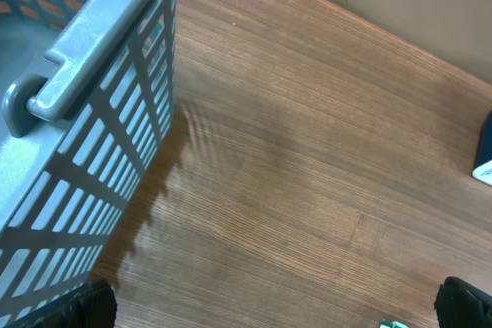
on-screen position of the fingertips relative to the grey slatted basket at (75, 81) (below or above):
below
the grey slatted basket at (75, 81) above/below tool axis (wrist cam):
0.05 meters up
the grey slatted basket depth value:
0.11 meters
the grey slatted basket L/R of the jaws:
left
